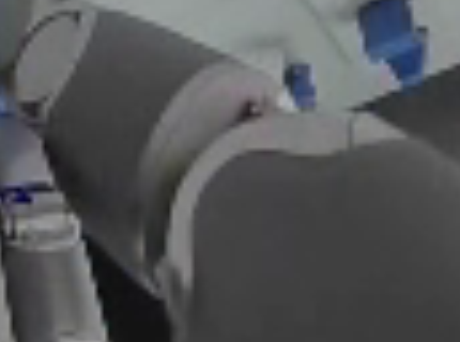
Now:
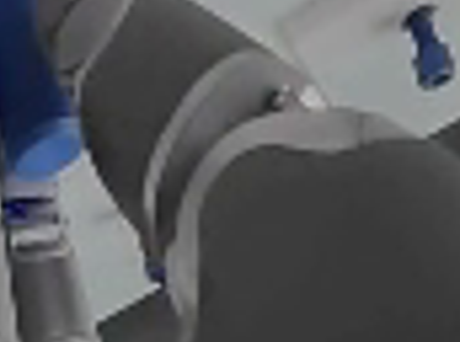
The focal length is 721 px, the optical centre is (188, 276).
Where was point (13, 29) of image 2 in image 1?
out of view
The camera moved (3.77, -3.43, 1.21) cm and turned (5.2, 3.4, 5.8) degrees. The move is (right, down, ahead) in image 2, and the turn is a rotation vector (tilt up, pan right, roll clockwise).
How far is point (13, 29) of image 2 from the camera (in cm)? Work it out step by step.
In image 1: out of view, so can't triangulate
Estimated depth ≈ 12.9 cm
